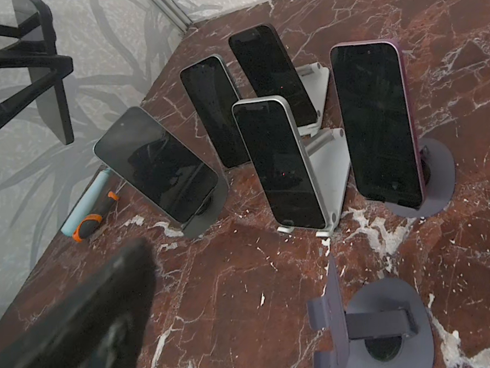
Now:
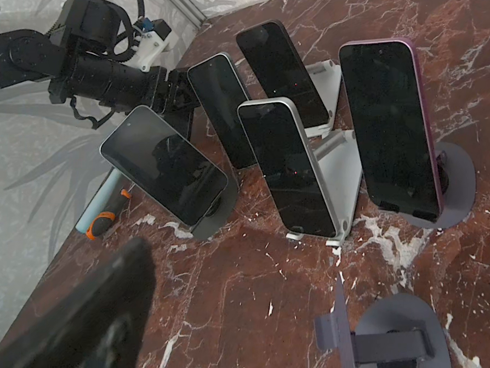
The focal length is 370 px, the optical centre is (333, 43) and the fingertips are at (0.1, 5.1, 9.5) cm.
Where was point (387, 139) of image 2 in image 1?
[374, 135]
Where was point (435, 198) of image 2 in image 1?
[418, 188]
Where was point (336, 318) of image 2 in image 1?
[328, 300]
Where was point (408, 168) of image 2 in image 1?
[393, 162]
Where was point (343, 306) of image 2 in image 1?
[337, 288]
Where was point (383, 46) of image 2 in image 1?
[371, 47]
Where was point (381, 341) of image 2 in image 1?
[371, 319]
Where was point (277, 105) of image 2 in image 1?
[271, 103]
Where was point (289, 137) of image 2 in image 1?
[281, 134]
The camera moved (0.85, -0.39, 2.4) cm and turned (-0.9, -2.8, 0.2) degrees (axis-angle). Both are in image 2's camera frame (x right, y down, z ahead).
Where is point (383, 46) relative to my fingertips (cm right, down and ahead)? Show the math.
Match in image 1: (371, 47)
Lens distortion: small
Without the rotation = (371, 47) rotated by (0.9, 2.8, -0.2) degrees = (389, 41)
Disparity in x = 389 - 383 = 6 px, too small to triangulate
Depth by eye ≈ 29.0 cm
Right of the camera = (x - centre x) × depth / focal length = (383 - 333) × 29.0 / 370 = 3.9 cm
Down from the camera = (y - centre y) × depth / focal length = (46 - 43) × 29.0 / 370 = 0.2 cm
Offset = (right, down, depth) - fingertips = (3.9, 0.2, 29.0) - (0.1, 5.1, 9.5) = (3.8, -4.9, 19.5) cm
If I closed now, would that point be between the fingertips? no
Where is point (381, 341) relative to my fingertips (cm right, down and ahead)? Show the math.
Match in image 1: (371, 319)
Lens distortion: small
Without the rotation = (371, 319) rotated by (0.9, 2.8, -0.2) degrees = (390, 312)
Disparity in y = 312 - 341 = -29 px
Pixels from centre = 312 - 43 = 269 px
Depth = (focal length × move down - pixels from centre × move ahead) / disparity = (370 × (-0.39) - 269 × 2.4) / (-29) = (-144.3 - 645.6) / (-29) = -789.9 / (-29) = 27.2 cm
Right of the camera ≈ 3.6 cm
Down from the camera ≈ 20.5 cm
Offset = (right, down, depth) - fingertips = (3.6, 20.5, 27.2) - (0.1, 5.1, 9.5) = (3.5, 15.4, 17.7) cm
If I closed now, would that point be between the fingertips? no
